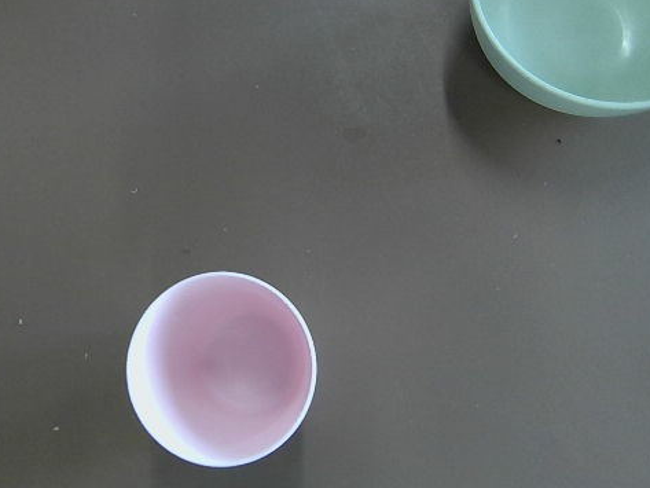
Query: Give me the range from the camera to the surface at x=555, y=35. Roughly is fine. Spell it out.
Result: Three hundred fifty-four millimetres
Query: Give me the range from the camera to the surface at x=532, y=87. Roughly is fine. Spell it out.
Result: Three hundred five millimetres
Query: Give me the range from the camera to the surface at x=182, y=275. Roughly is fine. Spell it out.
Result: Three hundred forty-six millimetres
Query: Give me the range from the camera to the surface at x=428, y=102. Roughly is fine. Spell it out.
Result: Three hundred fifty-seven millimetres
Query: Give me the range from the camera to the surface at x=44, y=76. Roughly is fine. Spell it out.
Result: Three hundred sixty-five millimetres
Query: Give me the range from the camera to the surface at x=513, y=428. Roughly is fine. Spell it out.
Result: Three hundred thirty millimetres
